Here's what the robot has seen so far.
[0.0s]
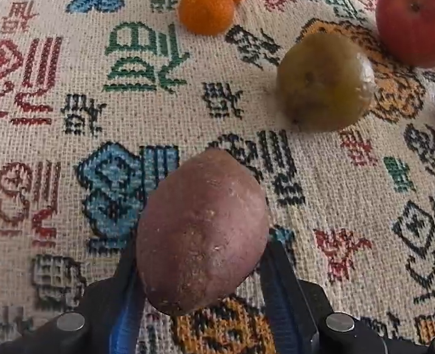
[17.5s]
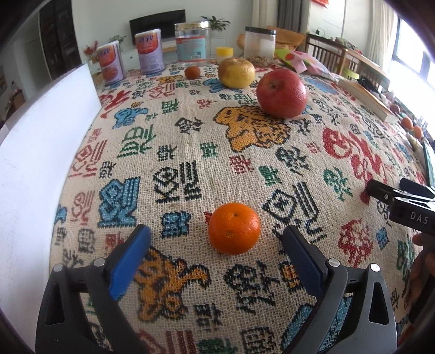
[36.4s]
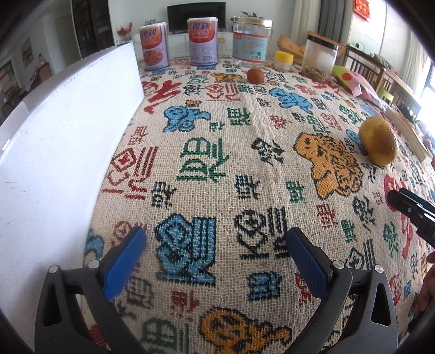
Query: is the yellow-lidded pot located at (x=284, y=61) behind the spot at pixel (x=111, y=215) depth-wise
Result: Yes
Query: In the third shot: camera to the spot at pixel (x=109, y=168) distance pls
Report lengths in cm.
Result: 14.9
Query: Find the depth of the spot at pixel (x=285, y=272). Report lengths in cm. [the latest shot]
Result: 9.6
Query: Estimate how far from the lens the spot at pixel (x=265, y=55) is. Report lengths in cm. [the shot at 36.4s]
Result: 29.1
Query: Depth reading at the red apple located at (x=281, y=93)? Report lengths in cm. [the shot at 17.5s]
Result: 16.4
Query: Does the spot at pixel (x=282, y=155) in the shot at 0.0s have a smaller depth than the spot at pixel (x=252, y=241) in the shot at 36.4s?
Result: No
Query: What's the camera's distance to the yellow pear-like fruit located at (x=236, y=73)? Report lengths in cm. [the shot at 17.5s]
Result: 22.8
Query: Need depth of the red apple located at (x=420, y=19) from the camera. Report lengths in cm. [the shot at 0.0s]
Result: 20.2
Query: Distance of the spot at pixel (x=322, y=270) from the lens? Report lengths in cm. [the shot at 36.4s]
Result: 6.2
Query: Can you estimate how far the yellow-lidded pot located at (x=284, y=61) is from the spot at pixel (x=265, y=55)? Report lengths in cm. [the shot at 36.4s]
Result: 4.9
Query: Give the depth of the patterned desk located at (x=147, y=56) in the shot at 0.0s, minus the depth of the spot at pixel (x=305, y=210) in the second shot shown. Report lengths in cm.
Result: 6.9
